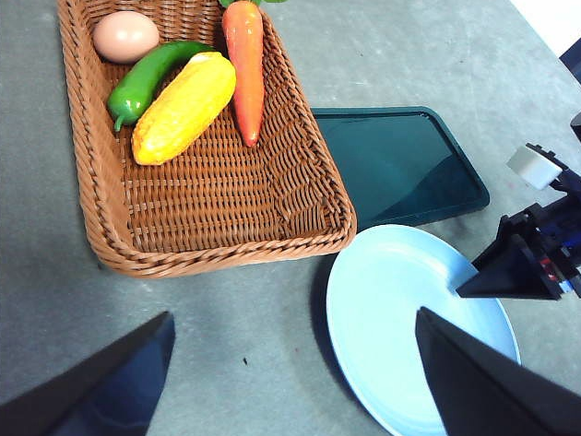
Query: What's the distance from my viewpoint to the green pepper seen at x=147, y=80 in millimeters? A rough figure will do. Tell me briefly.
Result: Roughly 367 millimeters.
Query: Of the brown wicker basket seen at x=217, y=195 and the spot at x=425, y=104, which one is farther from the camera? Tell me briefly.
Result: The spot at x=425, y=104.
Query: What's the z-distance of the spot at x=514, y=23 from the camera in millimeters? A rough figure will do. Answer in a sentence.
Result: Its depth is about 933 millimeters.
